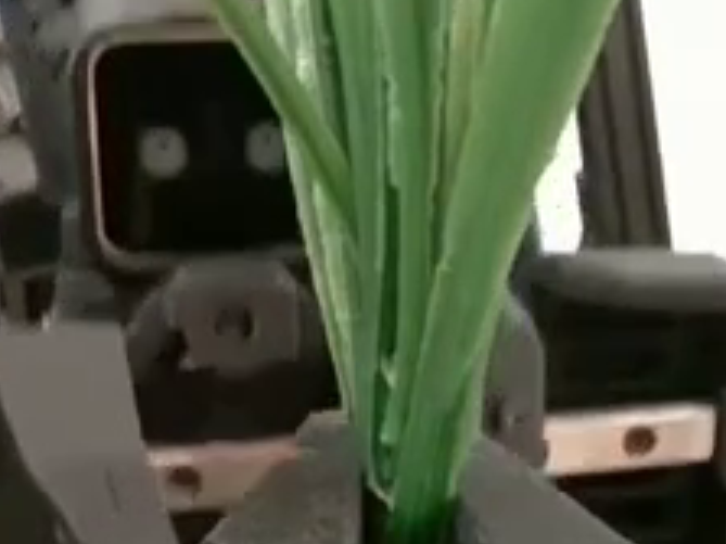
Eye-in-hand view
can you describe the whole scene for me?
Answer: a bundle of long green leaves fills the middle of the view, narrowing at the bottom between grey gripper-like parts. behind it are a dark rounded screen with two pale round spots, grey mechanical parts, and light-coloured bars with holes in them. the right side of the background is bright white.
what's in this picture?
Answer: a bunch of long green stems or leaves is held upright close to the camera, with dark grey machine-like parts and a black screen behind it.
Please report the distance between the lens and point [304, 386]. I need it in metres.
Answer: About 0.194 meters
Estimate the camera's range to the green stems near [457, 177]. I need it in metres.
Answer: About 0.090 meters
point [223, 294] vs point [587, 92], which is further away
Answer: Point [587, 92]
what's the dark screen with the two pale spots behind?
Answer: it's partly behind the green leaves.
